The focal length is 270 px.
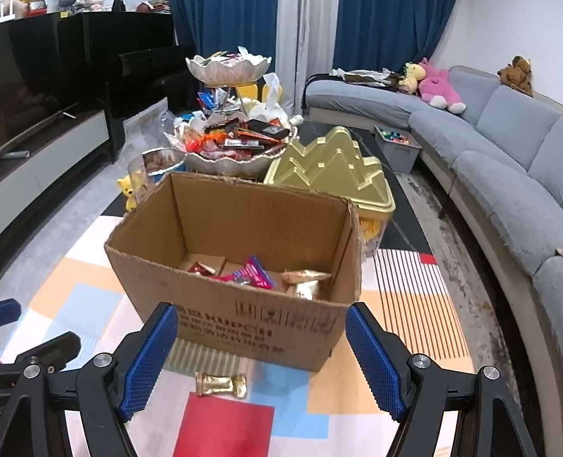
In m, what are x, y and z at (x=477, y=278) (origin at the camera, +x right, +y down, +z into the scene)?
(0.868, 0.216, 0.949)

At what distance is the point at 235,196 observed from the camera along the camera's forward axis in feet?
1.074

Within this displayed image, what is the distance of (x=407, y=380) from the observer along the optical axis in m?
0.070

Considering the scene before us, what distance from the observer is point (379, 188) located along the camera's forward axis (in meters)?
0.391

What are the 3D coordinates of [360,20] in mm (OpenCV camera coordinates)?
(785, -1936, 1911)

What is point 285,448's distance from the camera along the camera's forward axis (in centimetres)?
21.4

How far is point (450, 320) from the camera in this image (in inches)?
13.82

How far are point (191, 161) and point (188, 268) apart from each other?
0.205m

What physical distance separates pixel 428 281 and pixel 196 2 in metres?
2.848

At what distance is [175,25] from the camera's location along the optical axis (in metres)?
2.007

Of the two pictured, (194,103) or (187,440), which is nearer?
(187,440)

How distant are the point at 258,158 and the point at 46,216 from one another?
137.2 centimetres

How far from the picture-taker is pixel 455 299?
866 mm

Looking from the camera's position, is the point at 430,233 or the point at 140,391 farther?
the point at 430,233

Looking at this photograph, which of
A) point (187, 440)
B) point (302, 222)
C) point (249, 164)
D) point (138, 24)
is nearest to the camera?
point (187, 440)

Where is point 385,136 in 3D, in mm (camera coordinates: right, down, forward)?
(701, -613, 1645)

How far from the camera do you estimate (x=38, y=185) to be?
2.999 ft

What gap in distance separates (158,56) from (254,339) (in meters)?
2.106

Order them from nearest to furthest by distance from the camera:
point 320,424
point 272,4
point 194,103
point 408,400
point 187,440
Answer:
point 408,400
point 187,440
point 320,424
point 272,4
point 194,103

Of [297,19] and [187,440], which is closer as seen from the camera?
[187,440]

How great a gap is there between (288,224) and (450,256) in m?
1.050

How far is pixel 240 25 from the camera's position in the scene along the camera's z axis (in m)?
1.969

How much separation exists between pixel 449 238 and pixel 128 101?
220.2 cm
